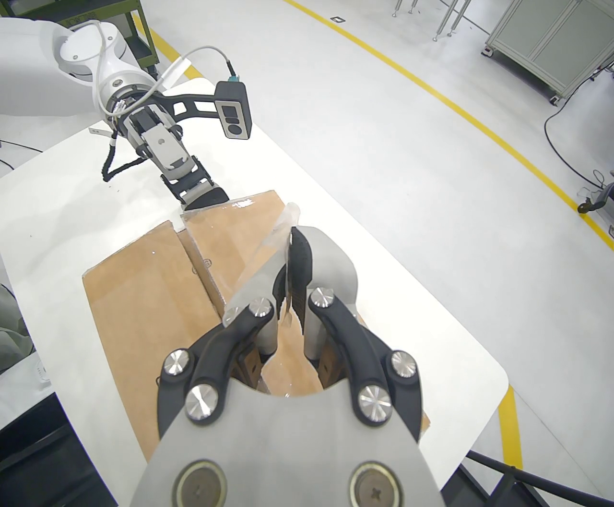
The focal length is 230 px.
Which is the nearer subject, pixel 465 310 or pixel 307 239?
pixel 307 239

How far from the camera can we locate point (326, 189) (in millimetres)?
1289

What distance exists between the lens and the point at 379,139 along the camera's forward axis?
1.506 m

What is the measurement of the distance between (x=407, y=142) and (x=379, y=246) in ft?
4.628

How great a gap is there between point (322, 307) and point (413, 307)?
0.400 m

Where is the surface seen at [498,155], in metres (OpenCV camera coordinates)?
(1.489, -0.672, 1.613)

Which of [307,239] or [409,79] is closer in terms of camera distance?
[307,239]

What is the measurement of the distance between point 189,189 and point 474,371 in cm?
54.5

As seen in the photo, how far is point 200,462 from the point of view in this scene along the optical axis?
0.152 feet

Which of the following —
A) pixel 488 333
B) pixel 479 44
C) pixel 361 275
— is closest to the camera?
pixel 361 275

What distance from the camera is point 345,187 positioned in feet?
4.308

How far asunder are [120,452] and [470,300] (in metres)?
1.381

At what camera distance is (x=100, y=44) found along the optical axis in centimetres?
23.6

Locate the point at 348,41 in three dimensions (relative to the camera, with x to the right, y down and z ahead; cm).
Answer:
(44.5, -188.0, 200.0)

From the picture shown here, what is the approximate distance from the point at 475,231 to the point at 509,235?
24.5 centimetres

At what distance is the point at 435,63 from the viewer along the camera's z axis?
206.9 cm

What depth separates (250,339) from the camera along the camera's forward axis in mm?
76

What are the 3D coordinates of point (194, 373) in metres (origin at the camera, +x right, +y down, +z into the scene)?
(-0.030, 0.036, 0.063)

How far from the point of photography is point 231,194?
47.5 centimetres

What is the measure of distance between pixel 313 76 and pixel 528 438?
246.7 centimetres

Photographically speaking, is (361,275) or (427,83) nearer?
(361,275)

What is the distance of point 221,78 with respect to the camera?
157.3 cm

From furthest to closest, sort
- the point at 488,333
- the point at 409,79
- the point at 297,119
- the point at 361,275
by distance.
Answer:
the point at 409,79, the point at 297,119, the point at 488,333, the point at 361,275
